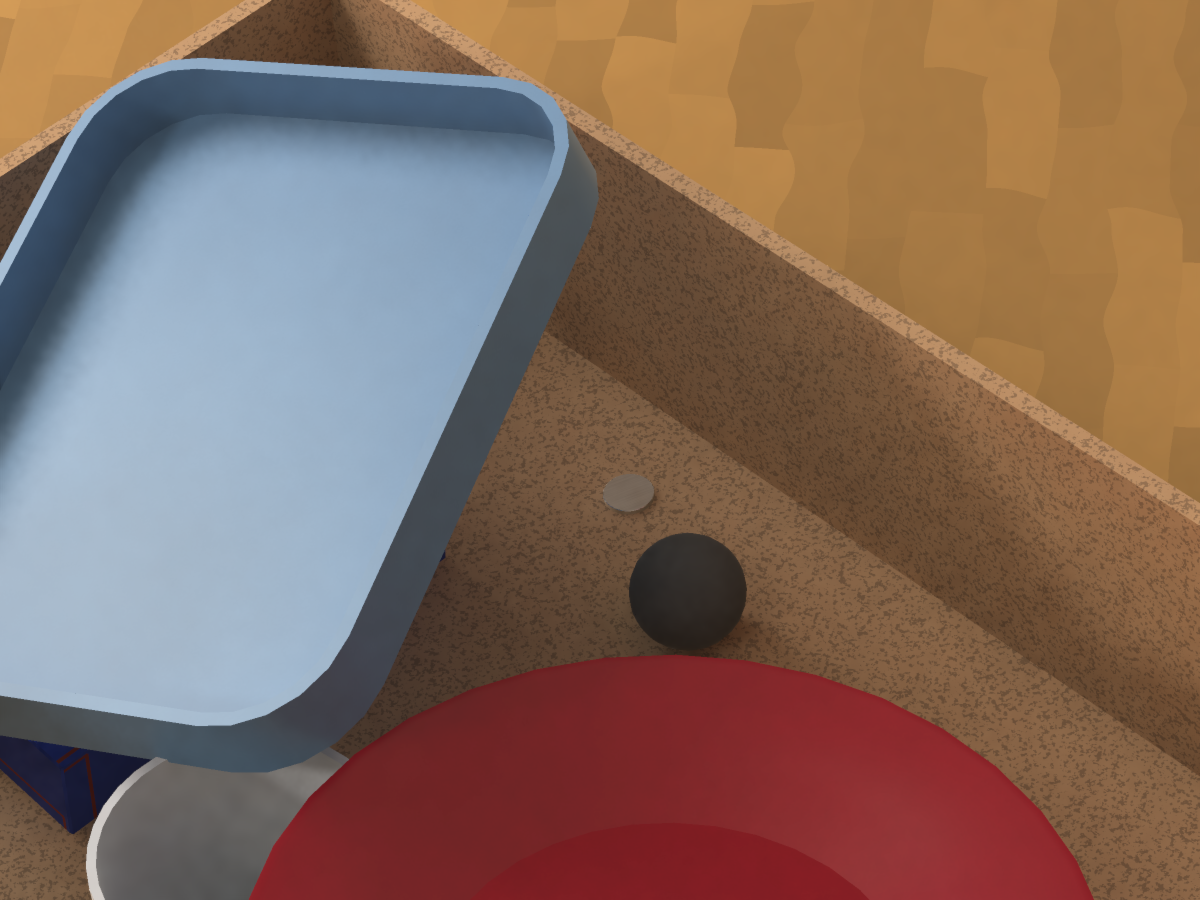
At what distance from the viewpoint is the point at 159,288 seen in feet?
4.830

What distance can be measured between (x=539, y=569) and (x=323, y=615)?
0.181m

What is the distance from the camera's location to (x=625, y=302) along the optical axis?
61.20 inches

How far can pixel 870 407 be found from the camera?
147.0 cm

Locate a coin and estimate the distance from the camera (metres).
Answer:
[628,494], 1.548 metres

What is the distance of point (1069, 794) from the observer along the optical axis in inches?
56.81

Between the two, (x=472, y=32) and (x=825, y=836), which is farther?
(x=472, y=32)

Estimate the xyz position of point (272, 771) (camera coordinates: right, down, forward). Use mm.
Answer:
(-101, 100, 1365)

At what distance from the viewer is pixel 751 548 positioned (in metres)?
1.529

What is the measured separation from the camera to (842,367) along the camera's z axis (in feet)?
4.821

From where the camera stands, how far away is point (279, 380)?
1.427 meters

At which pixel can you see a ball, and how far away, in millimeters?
(687,591), 1470 millimeters

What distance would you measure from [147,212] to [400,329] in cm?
12.5

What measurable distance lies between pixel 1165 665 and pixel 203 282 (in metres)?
0.341

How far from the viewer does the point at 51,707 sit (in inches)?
53.12

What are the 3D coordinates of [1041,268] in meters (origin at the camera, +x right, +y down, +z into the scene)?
(0.162, -0.067, 1.621)

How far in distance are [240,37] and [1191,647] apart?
0.413 metres

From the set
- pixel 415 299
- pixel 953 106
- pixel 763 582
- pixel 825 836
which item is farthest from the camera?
pixel 953 106

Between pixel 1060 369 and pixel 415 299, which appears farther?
pixel 1060 369
